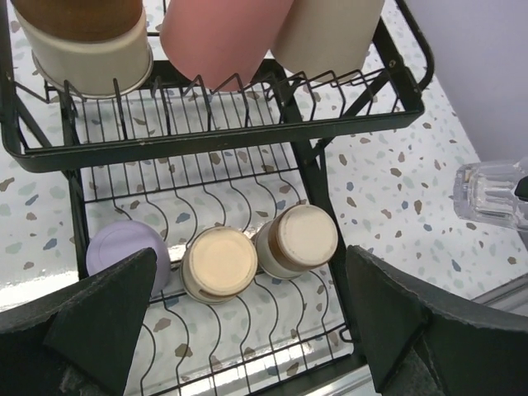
If someone pokes the left side of the pink cup at (x=215, y=40) from the camera's perspective, does it slide closer or farther with respect to the tan cup at (x=325, y=36)? Closer.
Which side of the tan cup at (x=325, y=36) is its near side to the gripper, right or left, as the camera sees it? Left.
